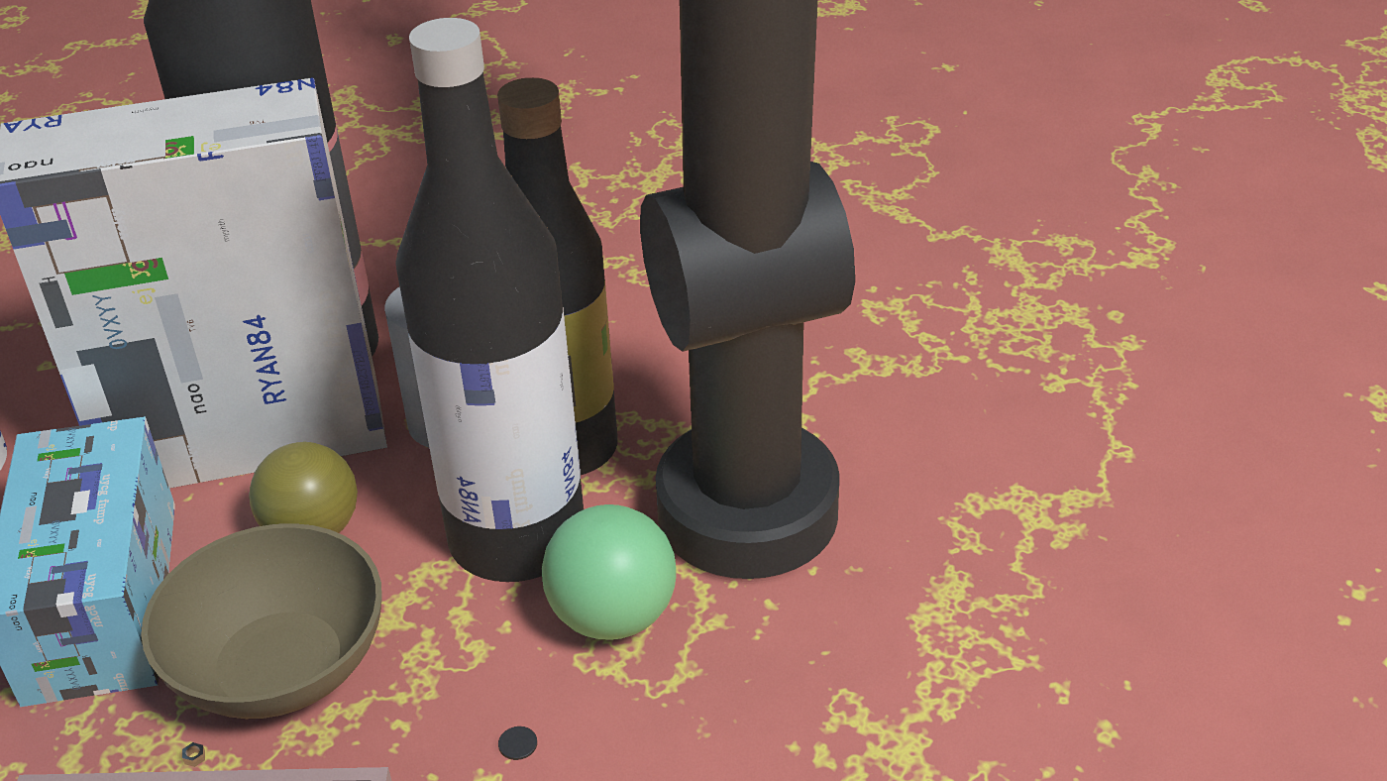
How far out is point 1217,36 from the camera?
127.2 cm

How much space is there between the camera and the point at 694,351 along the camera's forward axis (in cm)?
78.1

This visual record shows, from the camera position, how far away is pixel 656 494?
890 mm

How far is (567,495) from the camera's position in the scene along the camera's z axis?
827 millimetres

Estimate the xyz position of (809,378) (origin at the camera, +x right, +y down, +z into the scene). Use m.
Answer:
(0.071, -0.008, 0.963)

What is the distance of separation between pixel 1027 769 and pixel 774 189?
0.968 ft

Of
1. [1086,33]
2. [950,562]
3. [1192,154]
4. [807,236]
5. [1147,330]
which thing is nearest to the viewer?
[807,236]

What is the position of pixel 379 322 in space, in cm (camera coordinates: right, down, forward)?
(-20.1, -4.4, 101.8)

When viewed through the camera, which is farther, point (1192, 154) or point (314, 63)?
point (1192, 154)

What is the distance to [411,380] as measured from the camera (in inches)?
35.21

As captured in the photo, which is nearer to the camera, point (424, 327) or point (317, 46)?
point (424, 327)

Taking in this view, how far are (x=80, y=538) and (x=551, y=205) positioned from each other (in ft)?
0.934

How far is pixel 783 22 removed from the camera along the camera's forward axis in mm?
645

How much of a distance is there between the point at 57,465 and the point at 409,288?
234 mm

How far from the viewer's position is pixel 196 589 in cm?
80.8

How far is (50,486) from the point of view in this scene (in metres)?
0.811

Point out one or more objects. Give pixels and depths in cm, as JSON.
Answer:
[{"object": "bowl", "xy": [264, 619], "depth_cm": 82.1}]

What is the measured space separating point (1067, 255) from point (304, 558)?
53.4cm
